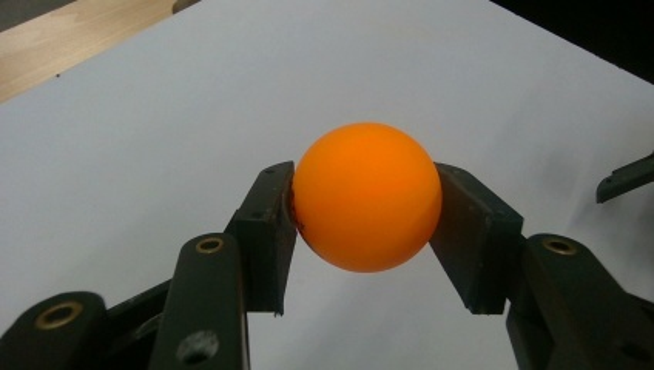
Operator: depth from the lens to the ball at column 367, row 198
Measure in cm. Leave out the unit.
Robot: 7.5
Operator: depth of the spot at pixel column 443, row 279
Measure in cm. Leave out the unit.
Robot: 22.8
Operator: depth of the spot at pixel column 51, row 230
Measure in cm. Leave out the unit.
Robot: 21.0
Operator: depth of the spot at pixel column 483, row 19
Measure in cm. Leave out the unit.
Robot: 37.4
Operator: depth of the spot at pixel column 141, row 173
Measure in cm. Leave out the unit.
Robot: 23.5
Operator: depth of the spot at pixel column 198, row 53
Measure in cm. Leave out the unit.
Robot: 29.5
